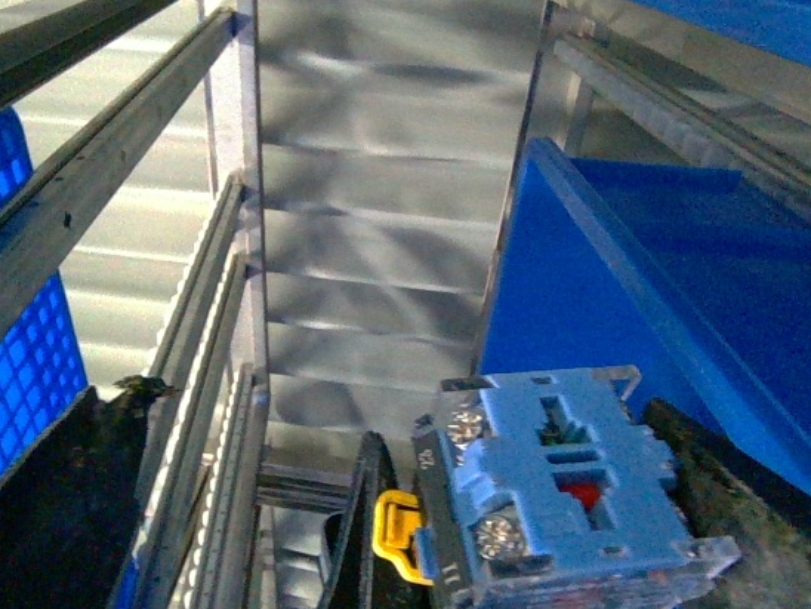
Relative to the gripper's current aim, how far over and up or down is the red button near <586, 494>, in centimetres? Leave out the unit. Count right and up as positive.
Answer: (2.8, -0.1)
